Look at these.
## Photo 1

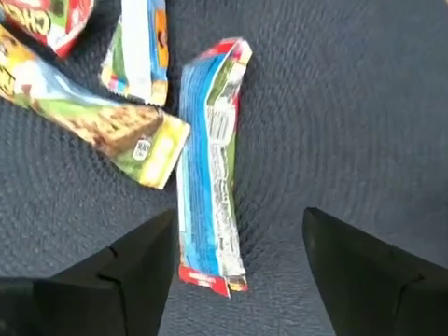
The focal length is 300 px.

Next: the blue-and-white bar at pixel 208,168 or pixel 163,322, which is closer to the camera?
the blue-and-white bar at pixel 208,168
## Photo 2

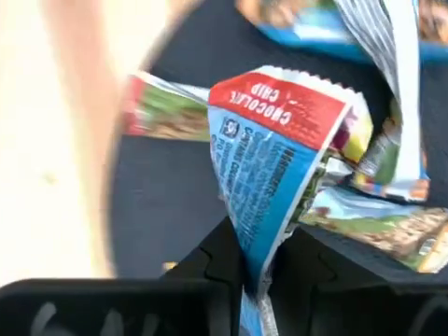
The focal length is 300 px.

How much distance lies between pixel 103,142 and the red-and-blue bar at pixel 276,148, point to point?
6.5 inches
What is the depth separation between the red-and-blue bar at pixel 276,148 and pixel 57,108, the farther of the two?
5.5 inches
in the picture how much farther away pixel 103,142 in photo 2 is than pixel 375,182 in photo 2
1.2 inches
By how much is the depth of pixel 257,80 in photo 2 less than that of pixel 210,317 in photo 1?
4.0 inches
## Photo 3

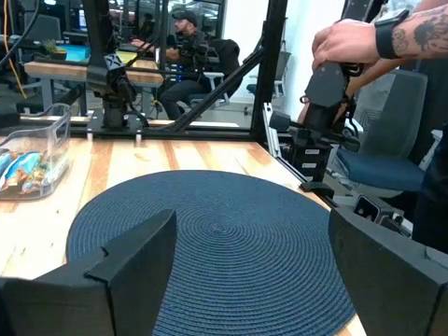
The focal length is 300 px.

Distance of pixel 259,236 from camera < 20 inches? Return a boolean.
true
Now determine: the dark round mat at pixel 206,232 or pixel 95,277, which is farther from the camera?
the dark round mat at pixel 206,232
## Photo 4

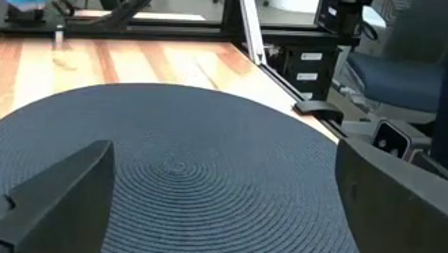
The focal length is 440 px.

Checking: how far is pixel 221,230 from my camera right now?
13.9 inches
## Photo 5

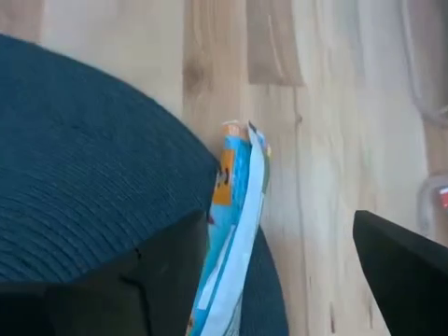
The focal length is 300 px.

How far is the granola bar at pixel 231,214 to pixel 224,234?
0.4 inches
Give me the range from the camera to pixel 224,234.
6.4 inches
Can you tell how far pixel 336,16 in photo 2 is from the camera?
6.1 inches
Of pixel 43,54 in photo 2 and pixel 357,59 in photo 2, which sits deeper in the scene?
pixel 43,54 in photo 2
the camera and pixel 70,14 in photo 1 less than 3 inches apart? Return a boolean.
false
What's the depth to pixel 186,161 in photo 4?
17.0 inches
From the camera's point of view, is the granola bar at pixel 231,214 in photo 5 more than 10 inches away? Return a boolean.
false
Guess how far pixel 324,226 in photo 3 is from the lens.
17.6 inches
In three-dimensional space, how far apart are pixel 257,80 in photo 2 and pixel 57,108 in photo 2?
7.1 inches
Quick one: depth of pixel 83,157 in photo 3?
23.1 inches
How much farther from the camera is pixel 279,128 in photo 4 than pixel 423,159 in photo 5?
12.5 inches
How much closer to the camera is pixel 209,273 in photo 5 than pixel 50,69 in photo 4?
16.6 inches
